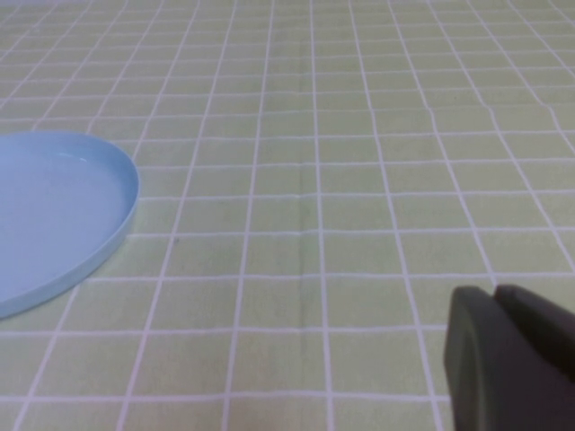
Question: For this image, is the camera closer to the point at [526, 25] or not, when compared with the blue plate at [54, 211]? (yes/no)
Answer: no

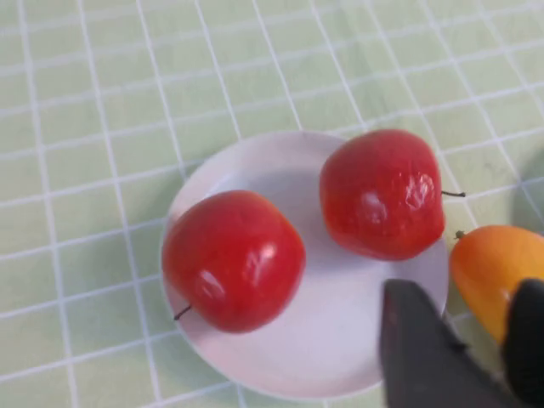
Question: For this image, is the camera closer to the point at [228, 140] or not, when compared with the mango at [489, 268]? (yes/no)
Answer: no

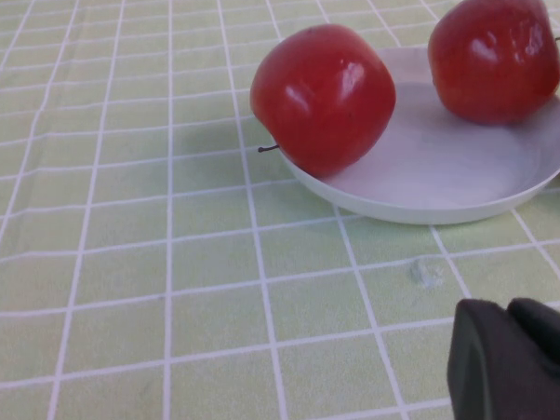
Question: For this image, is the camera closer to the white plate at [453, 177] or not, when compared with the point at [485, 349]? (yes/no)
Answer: no

